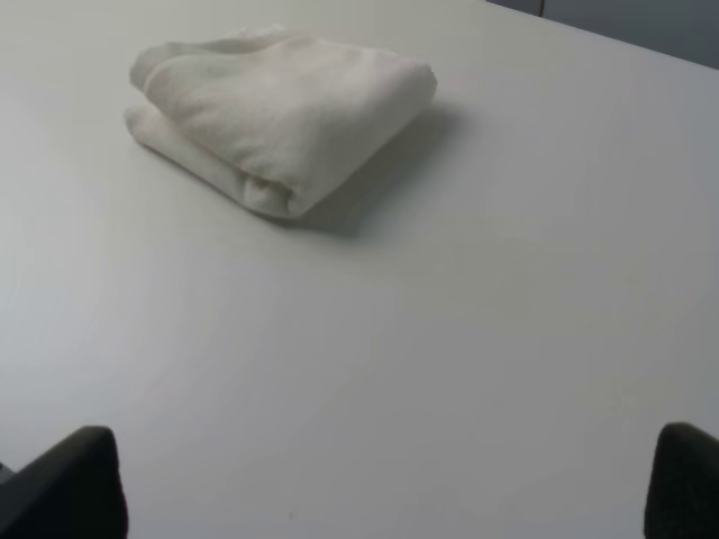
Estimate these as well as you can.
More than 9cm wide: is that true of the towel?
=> yes
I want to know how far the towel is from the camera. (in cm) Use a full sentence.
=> The camera is separated from the towel by 49.4cm.
